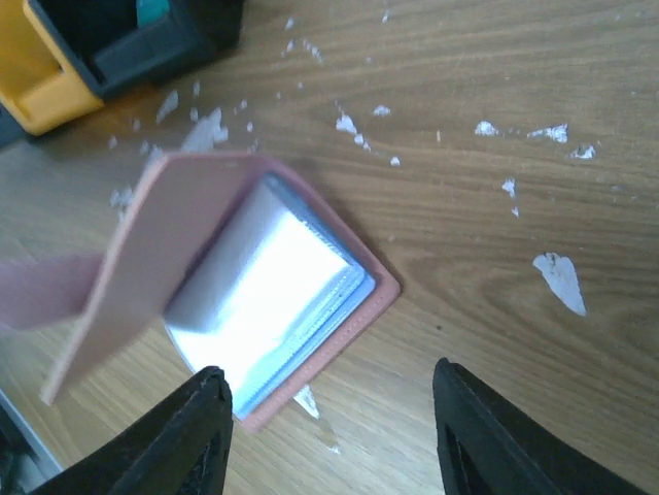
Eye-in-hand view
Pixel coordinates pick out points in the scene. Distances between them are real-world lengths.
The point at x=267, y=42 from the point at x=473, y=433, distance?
23.5 cm
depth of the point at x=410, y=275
16.3 cm
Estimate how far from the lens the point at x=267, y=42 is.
23.8 cm
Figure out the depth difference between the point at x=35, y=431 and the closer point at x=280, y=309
14.6 cm
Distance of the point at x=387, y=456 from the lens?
15.5 cm
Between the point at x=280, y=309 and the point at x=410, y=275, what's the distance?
5.7 cm
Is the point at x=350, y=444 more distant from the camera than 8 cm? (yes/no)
Yes
